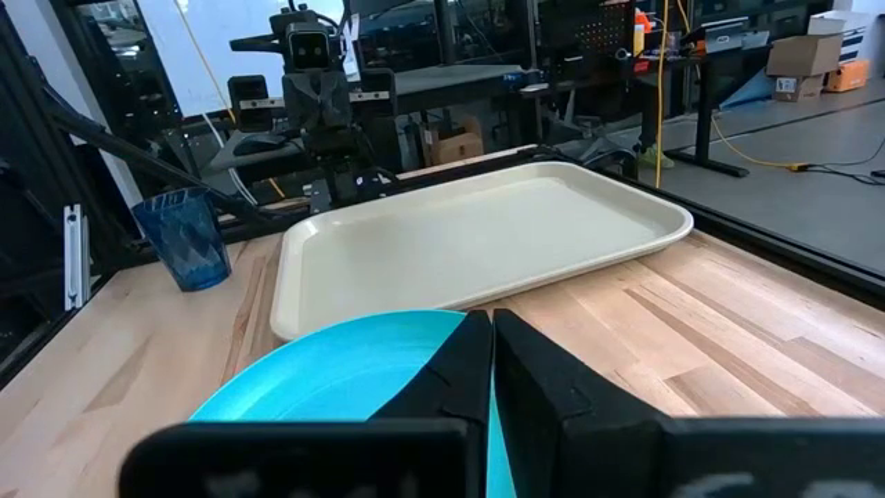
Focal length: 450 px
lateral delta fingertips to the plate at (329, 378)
For the plate at (329, 378): 0.104 metres left.
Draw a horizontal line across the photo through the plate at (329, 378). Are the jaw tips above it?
Yes.
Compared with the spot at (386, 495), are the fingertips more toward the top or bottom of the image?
The fingertips are closer to the top edge than the spot at (386, 495).
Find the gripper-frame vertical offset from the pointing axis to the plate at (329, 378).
It's 0.158 metres down in the gripper's frame.
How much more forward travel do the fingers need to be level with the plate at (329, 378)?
0.190 metres ahead.
